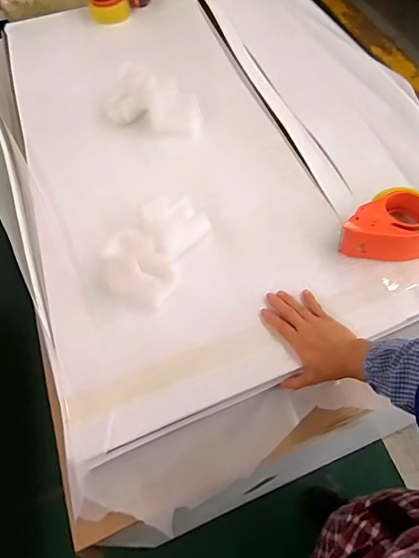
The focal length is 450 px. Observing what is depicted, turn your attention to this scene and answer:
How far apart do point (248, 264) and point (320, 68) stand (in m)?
0.545

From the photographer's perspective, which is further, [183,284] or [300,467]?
[300,467]

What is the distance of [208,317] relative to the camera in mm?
708

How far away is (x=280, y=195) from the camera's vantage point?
0.801 meters

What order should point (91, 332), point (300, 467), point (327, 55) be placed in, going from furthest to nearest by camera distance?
point (300, 467)
point (327, 55)
point (91, 332)

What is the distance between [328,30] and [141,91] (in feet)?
1.765

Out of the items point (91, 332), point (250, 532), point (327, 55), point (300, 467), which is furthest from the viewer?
point (250, 532)

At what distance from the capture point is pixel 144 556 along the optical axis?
133.6 centimetres

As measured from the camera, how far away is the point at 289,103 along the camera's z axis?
0.920m

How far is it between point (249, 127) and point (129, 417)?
593 millimetres

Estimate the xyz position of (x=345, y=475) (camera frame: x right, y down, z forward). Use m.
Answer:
(0.410, 0.580, 1.351)

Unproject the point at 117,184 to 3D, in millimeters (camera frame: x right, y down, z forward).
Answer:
(-171, -181, 856)

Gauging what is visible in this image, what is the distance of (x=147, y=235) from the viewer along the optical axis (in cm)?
69.7

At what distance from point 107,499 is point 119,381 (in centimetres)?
14.7

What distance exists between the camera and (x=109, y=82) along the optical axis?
1.017 meters

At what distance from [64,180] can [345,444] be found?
896 mm

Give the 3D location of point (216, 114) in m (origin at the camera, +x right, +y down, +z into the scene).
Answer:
(0.015, -0.350, 0.924)

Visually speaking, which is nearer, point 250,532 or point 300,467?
point 300,467

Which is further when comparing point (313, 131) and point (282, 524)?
point (282, 524)

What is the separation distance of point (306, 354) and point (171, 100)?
559mm

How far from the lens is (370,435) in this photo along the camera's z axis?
3.727 ft

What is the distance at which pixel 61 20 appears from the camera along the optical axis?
120.4 cm

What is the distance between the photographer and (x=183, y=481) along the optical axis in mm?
639
